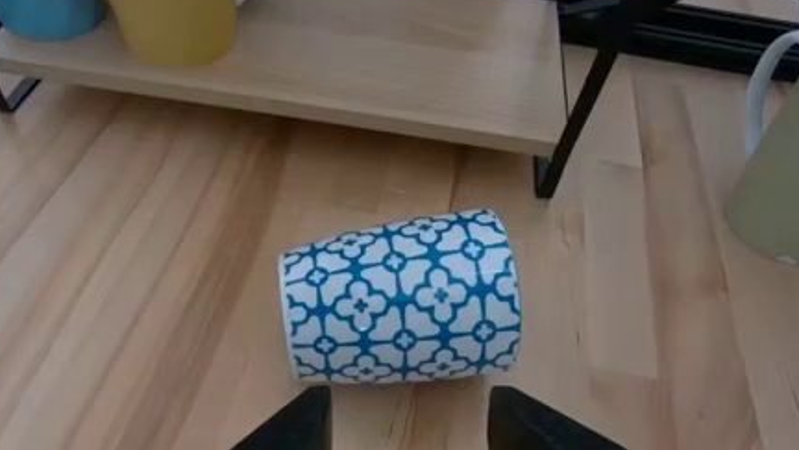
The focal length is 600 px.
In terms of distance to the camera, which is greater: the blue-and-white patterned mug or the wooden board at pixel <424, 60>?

the wooden board

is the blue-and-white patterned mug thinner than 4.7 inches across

yes

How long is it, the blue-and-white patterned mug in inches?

4.2 inches

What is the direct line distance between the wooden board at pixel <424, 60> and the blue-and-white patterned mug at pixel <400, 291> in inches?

9.7 inches

